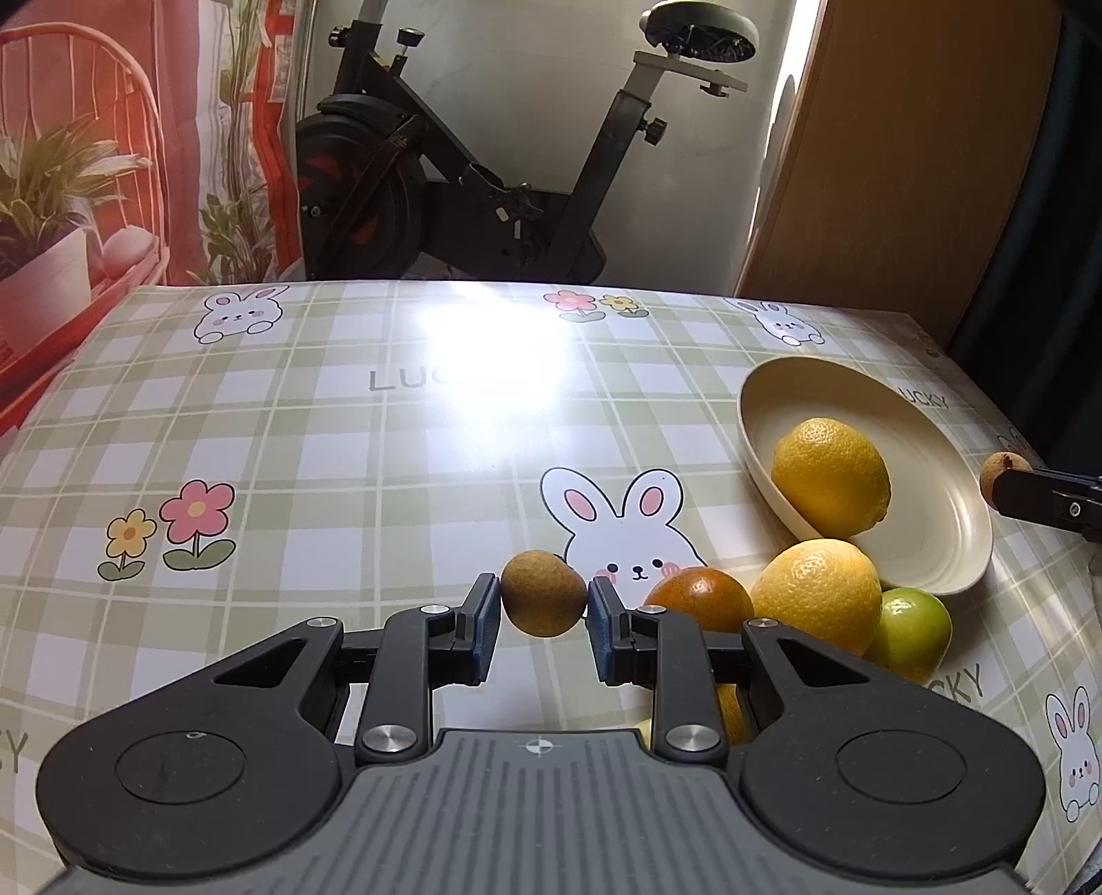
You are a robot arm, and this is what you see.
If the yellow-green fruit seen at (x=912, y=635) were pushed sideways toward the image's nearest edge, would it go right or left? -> Right
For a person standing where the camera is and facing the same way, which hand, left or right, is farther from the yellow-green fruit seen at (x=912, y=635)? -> Left
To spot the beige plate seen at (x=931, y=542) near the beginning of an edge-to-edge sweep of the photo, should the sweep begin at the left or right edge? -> Right
